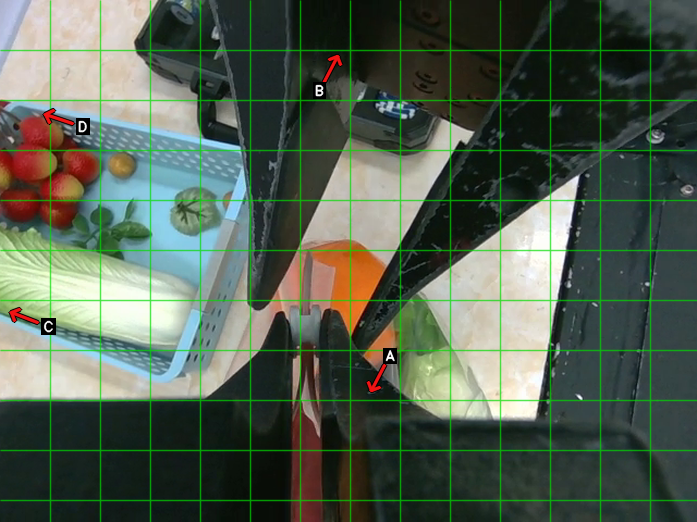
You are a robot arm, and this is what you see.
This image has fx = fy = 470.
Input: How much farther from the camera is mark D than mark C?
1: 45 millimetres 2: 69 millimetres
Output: 2
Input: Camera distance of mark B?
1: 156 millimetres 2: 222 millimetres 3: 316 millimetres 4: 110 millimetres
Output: 4
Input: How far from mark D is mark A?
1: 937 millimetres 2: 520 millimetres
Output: 2
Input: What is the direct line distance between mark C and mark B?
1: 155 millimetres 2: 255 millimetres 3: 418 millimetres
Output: 3
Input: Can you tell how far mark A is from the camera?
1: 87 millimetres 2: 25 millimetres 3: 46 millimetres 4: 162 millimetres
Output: 1
